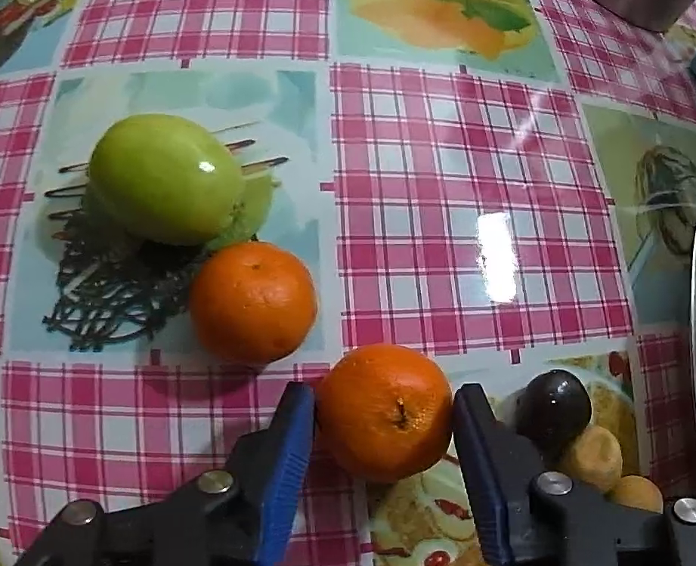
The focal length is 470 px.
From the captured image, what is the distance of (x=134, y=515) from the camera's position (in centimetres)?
7.3

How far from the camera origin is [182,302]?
0.147 meters

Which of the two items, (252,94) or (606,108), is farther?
(606,108)

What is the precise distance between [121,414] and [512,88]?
211mm

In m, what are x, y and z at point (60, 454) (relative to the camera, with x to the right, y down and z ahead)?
(-0.096, 0.057, 0.125)

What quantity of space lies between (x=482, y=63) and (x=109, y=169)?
0.556 feet

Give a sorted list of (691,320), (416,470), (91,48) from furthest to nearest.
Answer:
(91,48)
(691,320)
(416,470)

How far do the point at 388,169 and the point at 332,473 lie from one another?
11.0 centimetres

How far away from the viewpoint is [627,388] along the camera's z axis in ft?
0.530

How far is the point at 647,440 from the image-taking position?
0.157 meters

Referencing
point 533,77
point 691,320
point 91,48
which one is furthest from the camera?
point 533,77

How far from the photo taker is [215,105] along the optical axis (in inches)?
6.64

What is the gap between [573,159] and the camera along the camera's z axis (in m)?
0.190

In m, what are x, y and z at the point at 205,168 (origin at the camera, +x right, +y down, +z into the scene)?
(-0.042, -0.033, 0.129)

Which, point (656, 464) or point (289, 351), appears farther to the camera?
point (656, 464)

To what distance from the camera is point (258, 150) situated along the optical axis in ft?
0.545

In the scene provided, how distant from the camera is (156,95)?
16.6cm

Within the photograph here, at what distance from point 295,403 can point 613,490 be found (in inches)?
4.65

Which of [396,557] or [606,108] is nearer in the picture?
[396,557]

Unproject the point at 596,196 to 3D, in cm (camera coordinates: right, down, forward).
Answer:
(11.2, -3.9, 18.6)

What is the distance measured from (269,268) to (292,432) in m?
0.046

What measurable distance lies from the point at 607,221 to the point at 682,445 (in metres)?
0.109

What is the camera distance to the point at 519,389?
155mm
